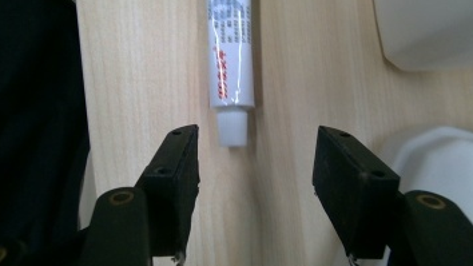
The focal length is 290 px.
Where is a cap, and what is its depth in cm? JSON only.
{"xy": [233, 128], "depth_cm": 13.4}
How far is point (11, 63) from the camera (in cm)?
19.8
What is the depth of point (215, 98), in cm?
13.3
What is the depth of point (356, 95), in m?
0.148
